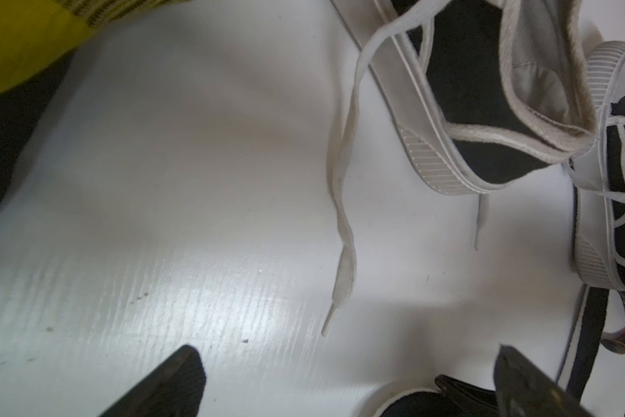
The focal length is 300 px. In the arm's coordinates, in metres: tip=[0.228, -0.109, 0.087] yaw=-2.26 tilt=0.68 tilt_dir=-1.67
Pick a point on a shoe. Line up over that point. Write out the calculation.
Shoe: at (474, 56)
Where the gripper would land: (269, 281)
Error right in the picture: about 0.068 m
Error up in the picture: about 0.100 m
Picture right, in the arm's axes = (cos(yaw), sin(yaw)) = (cos(-2.26), sin(-2.26)) = (-0.636, -0.772)
Picture up, in the arm's axes = (-sin(yaw), cos(yaw)) = (0.772, -0.636)
Move = error right * picture right + error up * picture up = 0.068 * (-0.636, -0.772) + 0.100 * (0.772, -0.636) = (0.034, -0.116) m
Goal = tip + move = (0.228, -0.109) + (0.034, -0.116) = (0.262, -0.225) m
Length of the move = sqrt(0.034^2 + (-0.116)^2) = 0.121 m
Lined up already (within 0.02 m)? 0.121 >= 0.02, so no
